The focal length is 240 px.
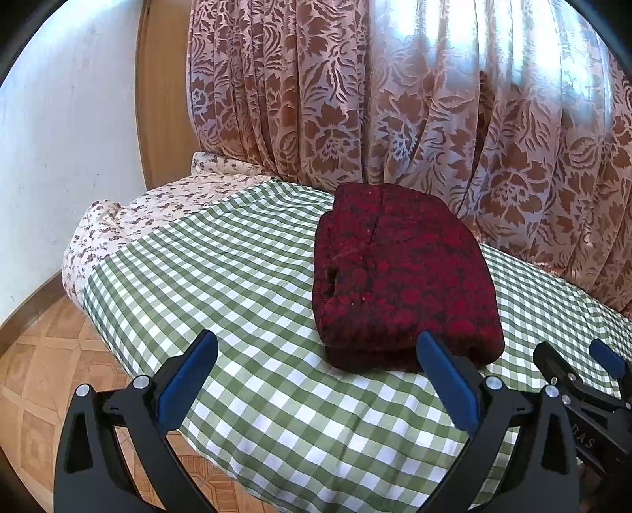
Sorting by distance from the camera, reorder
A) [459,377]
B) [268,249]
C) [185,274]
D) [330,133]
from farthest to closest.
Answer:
[330,133] → [268,249] → [185,274] → [459,377]

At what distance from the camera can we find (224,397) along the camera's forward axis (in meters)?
0.192

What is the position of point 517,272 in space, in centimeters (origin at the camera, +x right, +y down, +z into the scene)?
(42.5, 1.7, 38.0)

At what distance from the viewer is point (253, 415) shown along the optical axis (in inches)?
7.18

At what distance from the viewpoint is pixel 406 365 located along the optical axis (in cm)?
21.2

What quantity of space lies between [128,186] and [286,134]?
4.456ft

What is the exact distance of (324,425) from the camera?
175mm

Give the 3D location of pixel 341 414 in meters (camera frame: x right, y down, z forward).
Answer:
(0.022, 0.131, 0.181)

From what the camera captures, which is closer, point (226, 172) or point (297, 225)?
point (297, 225)

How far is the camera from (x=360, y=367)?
0.218 metres

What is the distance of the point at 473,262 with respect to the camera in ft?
0.757

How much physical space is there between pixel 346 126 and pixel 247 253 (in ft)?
1.180

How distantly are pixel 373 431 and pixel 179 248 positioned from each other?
421 millimetres

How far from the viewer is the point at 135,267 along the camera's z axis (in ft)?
1.108

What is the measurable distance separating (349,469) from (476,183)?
539 millimetres

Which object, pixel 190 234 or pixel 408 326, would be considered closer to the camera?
pixel 408 326

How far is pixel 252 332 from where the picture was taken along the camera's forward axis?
26.6 centimetres
